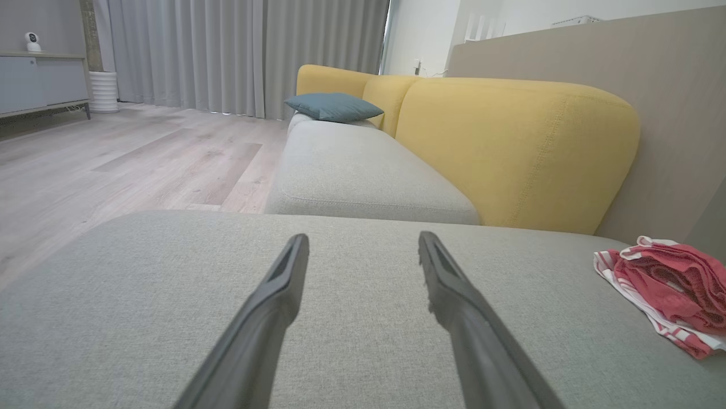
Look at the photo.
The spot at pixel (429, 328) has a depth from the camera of 274 mm.
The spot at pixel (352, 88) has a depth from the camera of 2743 mm.
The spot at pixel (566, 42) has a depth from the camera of 956 mm.
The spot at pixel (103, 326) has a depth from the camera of 229 mm.
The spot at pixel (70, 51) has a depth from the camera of 2327 mm.
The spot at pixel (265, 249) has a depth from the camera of 362 mm.
